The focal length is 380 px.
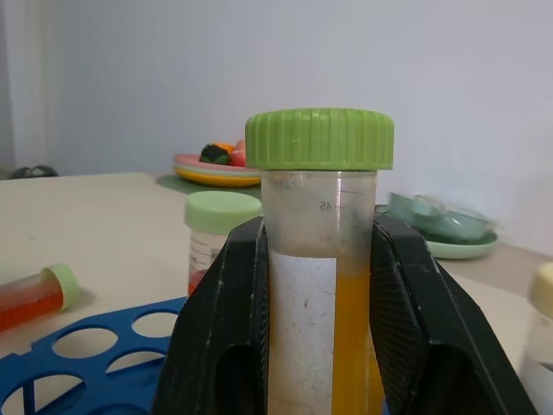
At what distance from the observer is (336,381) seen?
0.082 m

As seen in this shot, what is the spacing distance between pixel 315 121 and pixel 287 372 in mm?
54

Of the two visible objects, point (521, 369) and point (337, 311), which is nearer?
point (337, 311)

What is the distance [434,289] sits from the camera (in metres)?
0.066

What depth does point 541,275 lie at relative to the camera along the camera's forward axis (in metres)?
0.127

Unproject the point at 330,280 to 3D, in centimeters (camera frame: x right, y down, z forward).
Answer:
(1.1, 1.5, 8.0)

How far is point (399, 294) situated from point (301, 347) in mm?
25

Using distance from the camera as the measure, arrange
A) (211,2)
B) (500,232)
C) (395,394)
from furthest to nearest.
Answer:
(211,2), (500,232), (395,394)

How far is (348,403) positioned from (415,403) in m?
0.025

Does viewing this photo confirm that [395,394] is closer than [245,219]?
Yes

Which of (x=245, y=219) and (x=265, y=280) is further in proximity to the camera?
(x=245, y=219)

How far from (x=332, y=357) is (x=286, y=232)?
0.029 meters

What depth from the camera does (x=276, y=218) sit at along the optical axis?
0.081 m

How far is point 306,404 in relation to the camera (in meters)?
0.080

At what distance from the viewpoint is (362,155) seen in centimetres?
7.5

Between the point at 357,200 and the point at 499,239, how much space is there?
1.908 ft

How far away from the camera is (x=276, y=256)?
8.3cm

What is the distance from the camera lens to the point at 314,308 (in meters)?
0.079

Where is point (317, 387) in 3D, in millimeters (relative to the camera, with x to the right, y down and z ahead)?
(9, 38, 80)

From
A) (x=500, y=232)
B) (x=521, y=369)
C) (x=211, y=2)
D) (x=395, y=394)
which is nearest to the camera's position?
(x=395, y=394)

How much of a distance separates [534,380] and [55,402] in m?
0.214

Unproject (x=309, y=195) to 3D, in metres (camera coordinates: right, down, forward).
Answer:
(0.007, -0.003, 0.077)

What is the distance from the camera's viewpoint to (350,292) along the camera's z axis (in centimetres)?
8.3
